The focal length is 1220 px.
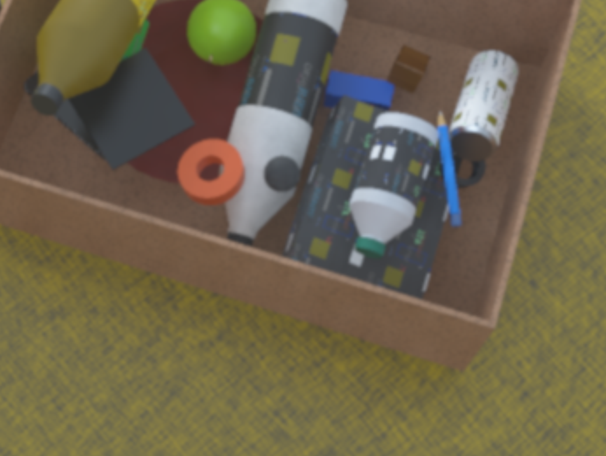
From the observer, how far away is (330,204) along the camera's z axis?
1344 mm

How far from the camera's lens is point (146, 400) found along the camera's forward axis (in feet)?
4.418

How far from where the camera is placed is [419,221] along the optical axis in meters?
1.366

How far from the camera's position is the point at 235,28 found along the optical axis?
142.5 cm

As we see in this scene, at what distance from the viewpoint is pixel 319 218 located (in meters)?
1.337

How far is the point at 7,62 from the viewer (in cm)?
137.6

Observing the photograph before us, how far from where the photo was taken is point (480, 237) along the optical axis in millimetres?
1435

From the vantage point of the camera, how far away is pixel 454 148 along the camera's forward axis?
4.427ft

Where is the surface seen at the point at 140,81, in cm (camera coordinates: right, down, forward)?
(-18.0, -16.4, 134.9)

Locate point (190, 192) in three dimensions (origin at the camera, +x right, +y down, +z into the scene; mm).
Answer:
(-122, -39, 1316)

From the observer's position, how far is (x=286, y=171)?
1.308 metres
